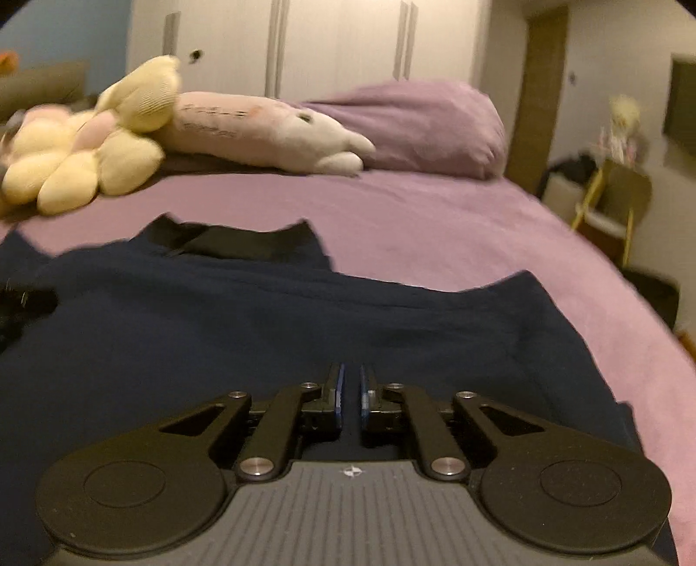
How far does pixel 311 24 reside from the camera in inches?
58.77

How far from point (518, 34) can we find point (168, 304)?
4177mm

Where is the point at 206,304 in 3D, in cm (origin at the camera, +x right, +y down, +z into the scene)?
(-8.1, 0.7, 16.4)

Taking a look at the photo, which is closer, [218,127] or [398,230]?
[398,230]

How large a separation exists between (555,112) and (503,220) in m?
2.834

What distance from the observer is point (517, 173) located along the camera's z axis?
9.988 ft

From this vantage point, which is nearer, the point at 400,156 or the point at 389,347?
the point at 389,347

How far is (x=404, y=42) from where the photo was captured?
5.076 ft

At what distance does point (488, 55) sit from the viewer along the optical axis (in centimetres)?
265.1

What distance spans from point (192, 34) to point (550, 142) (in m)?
3.068

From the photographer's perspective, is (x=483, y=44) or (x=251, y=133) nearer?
(x=251, y=133)

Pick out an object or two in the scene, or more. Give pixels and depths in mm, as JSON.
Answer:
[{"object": "yellow chair", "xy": [618, 205], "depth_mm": 1518}]

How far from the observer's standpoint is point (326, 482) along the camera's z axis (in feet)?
0.173

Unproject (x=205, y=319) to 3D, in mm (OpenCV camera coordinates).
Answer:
(-79, 14, 159)

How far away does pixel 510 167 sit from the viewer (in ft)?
10.636

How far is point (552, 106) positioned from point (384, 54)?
182.5 cm

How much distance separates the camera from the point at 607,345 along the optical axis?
23.2 centimetres

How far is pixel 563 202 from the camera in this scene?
1.760m
